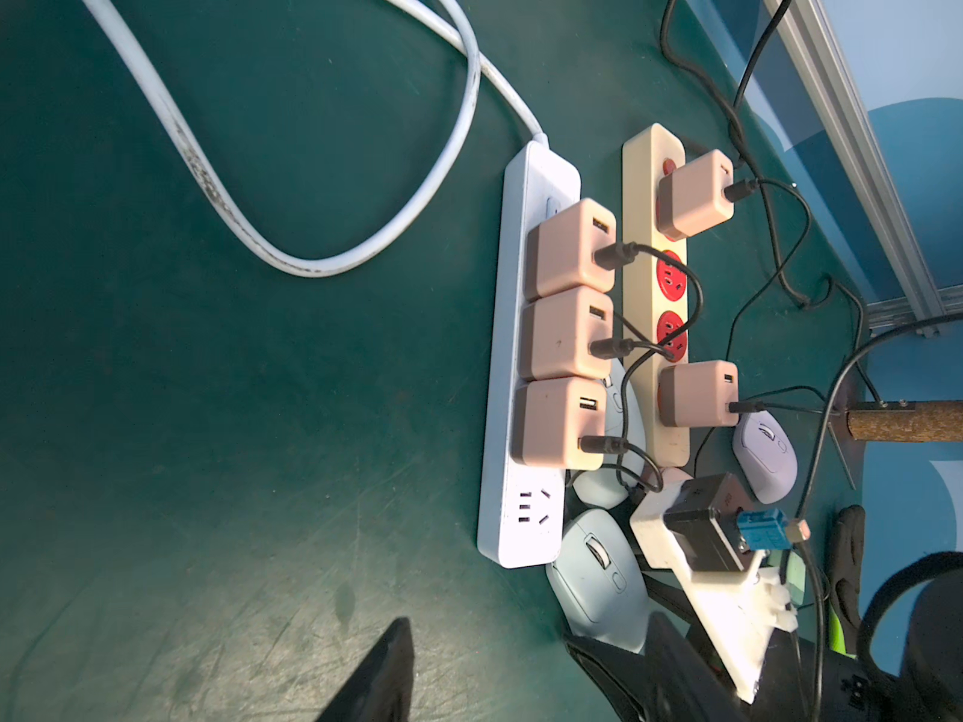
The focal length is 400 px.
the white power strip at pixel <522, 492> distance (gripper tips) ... 12.4cm
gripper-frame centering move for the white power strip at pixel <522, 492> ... 0.4cm left; 5.7cm down
